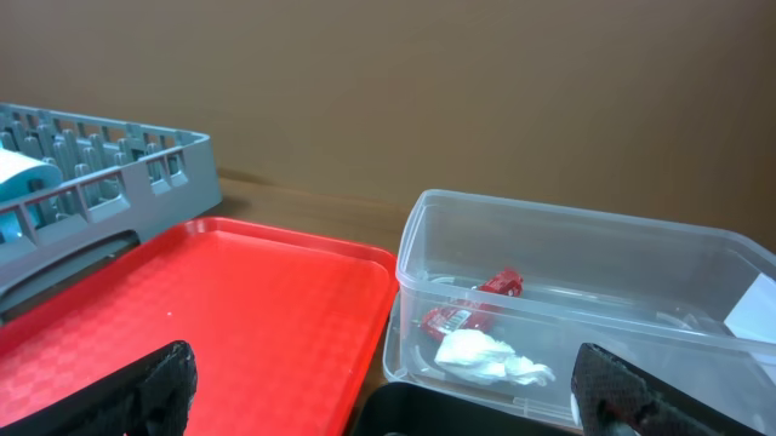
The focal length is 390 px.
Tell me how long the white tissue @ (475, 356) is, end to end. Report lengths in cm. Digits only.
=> 7.2
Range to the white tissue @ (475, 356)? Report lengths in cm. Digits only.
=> 29.5
